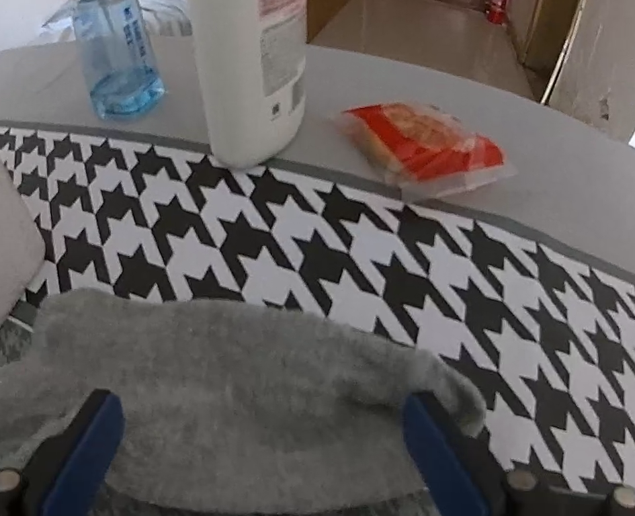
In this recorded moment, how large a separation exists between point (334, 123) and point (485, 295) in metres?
0.132

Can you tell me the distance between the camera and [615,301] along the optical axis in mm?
171

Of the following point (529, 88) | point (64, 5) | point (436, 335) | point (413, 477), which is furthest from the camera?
point (529, 88)

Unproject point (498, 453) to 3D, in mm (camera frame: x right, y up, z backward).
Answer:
(67, -68, -125)

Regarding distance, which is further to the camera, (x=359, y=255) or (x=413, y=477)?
(x=359, y=255)

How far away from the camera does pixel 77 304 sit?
0.140 m

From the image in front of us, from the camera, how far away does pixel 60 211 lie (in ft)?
0.605

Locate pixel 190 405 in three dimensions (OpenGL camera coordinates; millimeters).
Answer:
(-41, -48, -124)

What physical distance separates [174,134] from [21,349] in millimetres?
148

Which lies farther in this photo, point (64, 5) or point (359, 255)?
point (64, 5)

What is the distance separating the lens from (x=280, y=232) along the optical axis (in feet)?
0.596

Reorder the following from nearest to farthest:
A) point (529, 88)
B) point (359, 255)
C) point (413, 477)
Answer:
point (413, 477) < point (359, 255) < point (529, 88)

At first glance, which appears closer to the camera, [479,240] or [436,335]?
[436,335]

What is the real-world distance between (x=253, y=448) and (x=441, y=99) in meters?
0.249

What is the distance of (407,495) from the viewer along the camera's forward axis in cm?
11.7

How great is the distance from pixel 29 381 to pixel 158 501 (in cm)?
6.6

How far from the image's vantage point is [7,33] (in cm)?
86.6

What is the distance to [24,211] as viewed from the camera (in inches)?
5.59

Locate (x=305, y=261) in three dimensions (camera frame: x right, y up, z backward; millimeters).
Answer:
(-5, -1, -173)

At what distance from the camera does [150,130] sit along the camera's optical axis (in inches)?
9.00

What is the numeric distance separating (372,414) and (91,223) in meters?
0.156

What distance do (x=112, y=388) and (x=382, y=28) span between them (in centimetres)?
264.3

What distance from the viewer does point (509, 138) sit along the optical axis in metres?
0.245
